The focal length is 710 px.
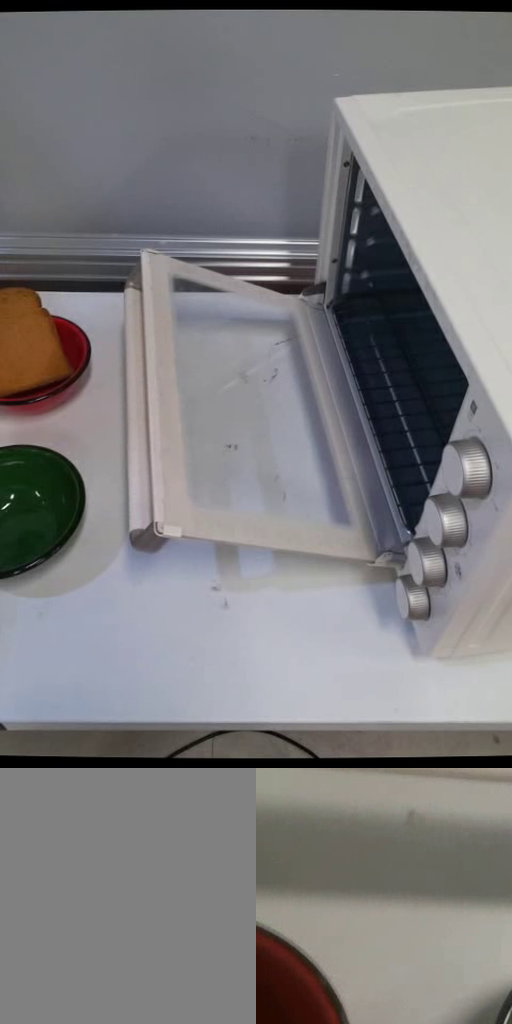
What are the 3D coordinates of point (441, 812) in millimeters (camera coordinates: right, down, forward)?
(36, -52, 449)

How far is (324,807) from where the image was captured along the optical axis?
1.460ft

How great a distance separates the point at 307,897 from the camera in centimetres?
42.3

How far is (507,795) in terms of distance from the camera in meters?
0.46

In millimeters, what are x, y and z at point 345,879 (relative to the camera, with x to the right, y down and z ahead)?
(-22, -9, 429)

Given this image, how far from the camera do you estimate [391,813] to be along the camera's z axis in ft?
1.47

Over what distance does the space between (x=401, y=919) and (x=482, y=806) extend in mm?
93

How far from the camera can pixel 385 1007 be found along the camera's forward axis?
403mm

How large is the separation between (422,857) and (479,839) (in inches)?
1.51

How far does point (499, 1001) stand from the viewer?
1.340 feet

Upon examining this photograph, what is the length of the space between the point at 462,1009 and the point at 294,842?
13.9 centimetres

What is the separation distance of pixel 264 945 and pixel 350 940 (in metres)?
0.09

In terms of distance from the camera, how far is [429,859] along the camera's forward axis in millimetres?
437

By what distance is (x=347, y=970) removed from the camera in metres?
0.41

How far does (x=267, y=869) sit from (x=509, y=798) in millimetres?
156

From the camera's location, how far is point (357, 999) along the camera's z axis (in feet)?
1.32

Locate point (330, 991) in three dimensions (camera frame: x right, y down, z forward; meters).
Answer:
(-0.024, 0.043, 0.331)

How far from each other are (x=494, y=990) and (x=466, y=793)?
0.13m
